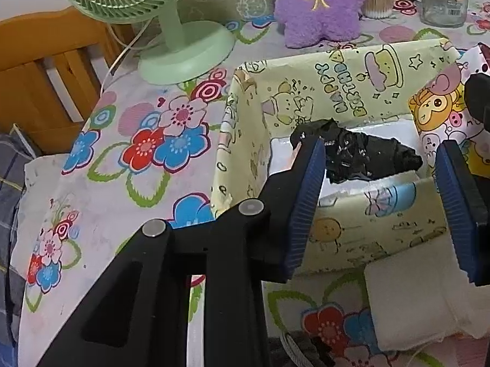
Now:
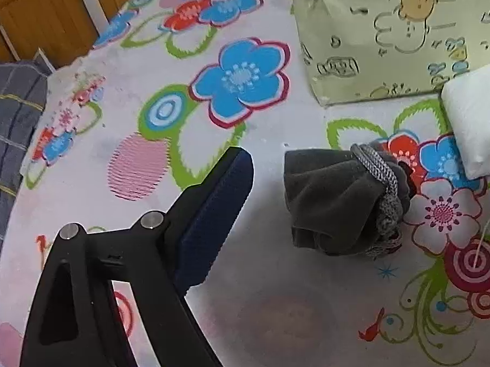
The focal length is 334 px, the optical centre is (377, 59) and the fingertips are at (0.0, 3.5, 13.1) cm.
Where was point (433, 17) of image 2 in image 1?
[343, 237]
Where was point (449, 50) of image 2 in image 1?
[365, 249]
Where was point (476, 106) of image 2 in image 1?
[391, 294]
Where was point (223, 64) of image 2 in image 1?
[177, 220]
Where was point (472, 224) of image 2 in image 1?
out of view
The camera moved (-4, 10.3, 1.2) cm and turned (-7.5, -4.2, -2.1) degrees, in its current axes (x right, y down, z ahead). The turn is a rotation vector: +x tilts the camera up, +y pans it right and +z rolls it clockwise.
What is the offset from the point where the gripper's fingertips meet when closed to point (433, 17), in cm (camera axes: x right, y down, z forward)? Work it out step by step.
Same point in image 1: (343, 237)
Lens distortion: too large to triangulate
Depth by eye ≈ 17.6 cm
Right of the camera = (x − centre x) × depth ÷ focal length = (433 − 377) × 17.6 ÷ 334 = 3.0 cm
Down from the camera = (y − centre y) × depth ÷ focal length = (17 − 59) × 17.6 ÷ 334 = -2.2 cm
Offset = (right, down, depth) − fingertips = (3.0, -2.2, 17.6) − (0.0, 3.5, 13.1) = (3.0, -5.7, 4.5) cm
Would the fingertips close on that exact spot? no
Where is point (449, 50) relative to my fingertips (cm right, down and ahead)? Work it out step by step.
Same point in image 1: (365, 249)
Lens distortion: too large to triangulate
Depth by eye ≈ 19.4 cm
Right of the camera = (x − centre x) × depth ÷ focal length = (449 − 377) × 19.4 ÷ 334 = 4.2 cm
Down from the camera = (y − centre y) × depth ÷ focal length = (50 − 59) × 19.4 ÷ 334 = -0.5 cm
Offset = (right, down, depth) − fingertips = (4.2, -0.5, 19.4) − (0.0, 3.5, 13.1) = (4.2, -4.0, 6.3) cm
Would the fingertips close on that exact spot? no
